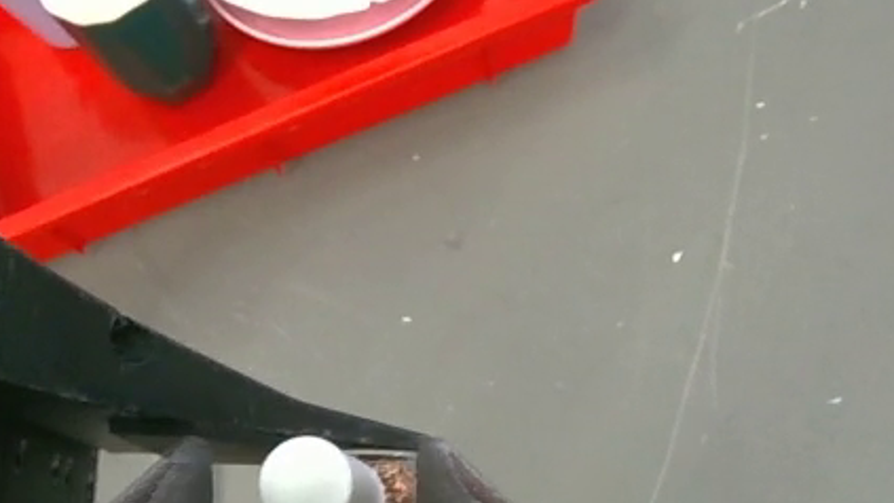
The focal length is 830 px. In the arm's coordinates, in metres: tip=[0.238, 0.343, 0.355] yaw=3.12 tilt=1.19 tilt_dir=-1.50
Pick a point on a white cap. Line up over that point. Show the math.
White cap: pixel (320, 489)
Where the gripper would land: (315, 453)
Error right in the picture ≈ 0.004 m
Error up in the picture ≈ -0.009 m
Picture right, in the arm's axes = (cos(yaw), sin(yaw)) = (cos(3.12), sin(3.12)) = (-1.000, 0.022)
Picture up, in the arm's axes = (-sin(yaw), cos(yaw)) = (-0.022, -1.000)
Move = error right × picture right + error up × picture up = 0.004 × (-1.000, 0.022) + (-0.009) × (-0.022, -1.000) = (-0.004, 0.009) m
New position = tip + move = (0.238, 0.343) + (-0.004, 0.009) = (0.234, 0.352) m
Distance to move = √((-0.004)² + 0.009²) = 0.010 m
Already lined up (within 0.02 m)? 0.010 < 0.02, so yes
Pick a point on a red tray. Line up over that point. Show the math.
Red tray: pixel (294, 148)
Where the gripper would land: (315, 453)
Error right in the picture ≈ -0.088 m
Error up in the picture ≈ 0.250 m
Picture right, in the arm's axes = (cos(yaw), sin(yaw)) = (cos(3.12), sin(3.12)) = (-1.000, 0.022)
Picture up, in the arm's axes = (-sin(yaw), cos(yaw)) = (-0.022, -1.000)
Move = error right × picture right + error up × picture up = -0.088 × (-1.000, 0.022) + 0.250 × (-0.022, -1.000) = (0.082, -0.252) m
New position = tip + move = (0.238, 0.343) + (0.082, -0.252) = (0.320, 0.091) m
Distance to move = √(0.082² + (-0.252)²) = 0.265 m
Already lined up (within 0.02 m)? 0.265 ≥ 0.02, so no
